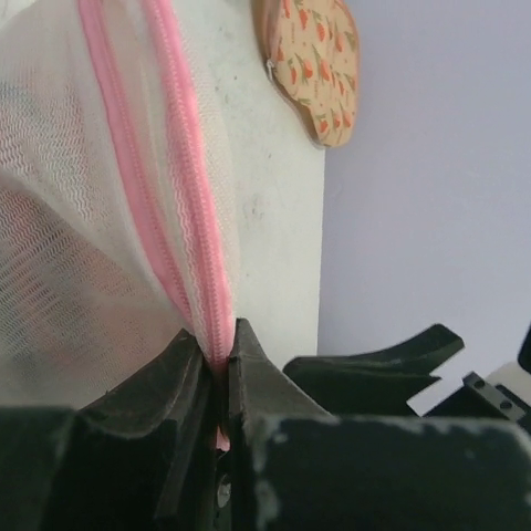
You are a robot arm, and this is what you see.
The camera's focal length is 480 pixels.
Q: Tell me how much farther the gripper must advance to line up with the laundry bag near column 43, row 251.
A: Close to 16 millimeters.
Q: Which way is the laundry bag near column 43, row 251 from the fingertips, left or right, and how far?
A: 55 millimeters left.
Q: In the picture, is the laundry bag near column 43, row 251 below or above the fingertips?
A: In the picture, the laundry bag near column 43, row 251 is above the fingertips.
